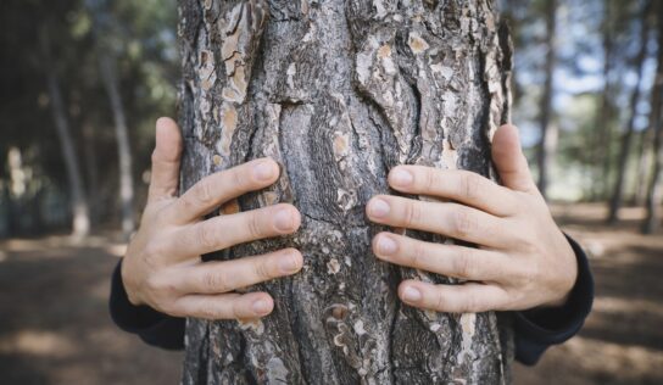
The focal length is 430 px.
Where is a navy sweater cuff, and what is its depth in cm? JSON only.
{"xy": [555, 318], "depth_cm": 36.3}
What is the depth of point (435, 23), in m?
0.291
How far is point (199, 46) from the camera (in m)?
0.309
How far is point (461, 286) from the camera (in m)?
0.283
